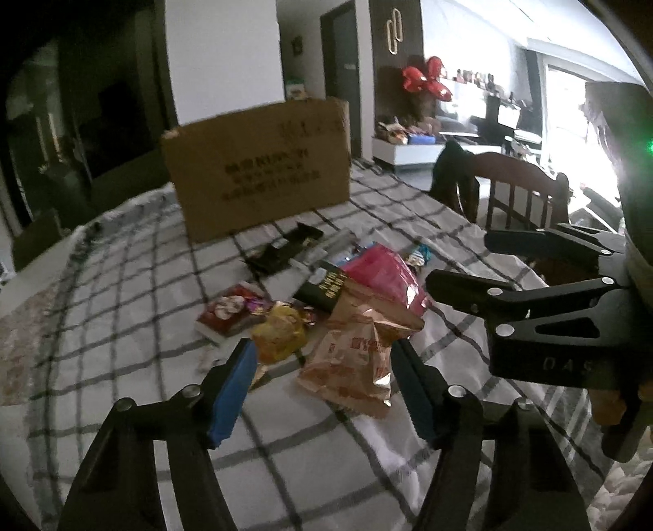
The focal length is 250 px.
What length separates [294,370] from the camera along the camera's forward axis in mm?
172

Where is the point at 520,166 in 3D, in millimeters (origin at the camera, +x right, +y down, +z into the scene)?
(429, -244, 382)

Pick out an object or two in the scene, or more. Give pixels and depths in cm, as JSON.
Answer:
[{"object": "tan bag", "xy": [359, 355], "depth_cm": 14.7}]

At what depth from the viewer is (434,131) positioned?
82.69 inches

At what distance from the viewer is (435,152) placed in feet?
7.00

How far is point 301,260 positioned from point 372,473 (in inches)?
7.78

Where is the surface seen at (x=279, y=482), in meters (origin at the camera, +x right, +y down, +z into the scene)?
(-0.027, 0.122, 0.112)

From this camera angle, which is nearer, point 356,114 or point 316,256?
point 316,256

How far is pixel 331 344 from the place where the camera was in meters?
0.16

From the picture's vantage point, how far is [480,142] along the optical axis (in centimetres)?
237.1

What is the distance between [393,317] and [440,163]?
42.6 centimetres

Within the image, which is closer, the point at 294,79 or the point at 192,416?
the point at 192,416

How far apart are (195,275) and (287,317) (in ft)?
0.47

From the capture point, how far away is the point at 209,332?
0.19 metres

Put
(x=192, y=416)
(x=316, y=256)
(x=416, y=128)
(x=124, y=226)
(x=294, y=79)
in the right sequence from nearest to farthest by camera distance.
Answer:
(x=192, y=416) < (x=316, y=256) < (x=124, y=226) < (x=416, y=128) < (x=294, y=79)

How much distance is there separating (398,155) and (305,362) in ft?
7.56

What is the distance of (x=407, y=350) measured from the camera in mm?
100

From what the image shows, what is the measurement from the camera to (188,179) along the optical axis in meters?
0.24
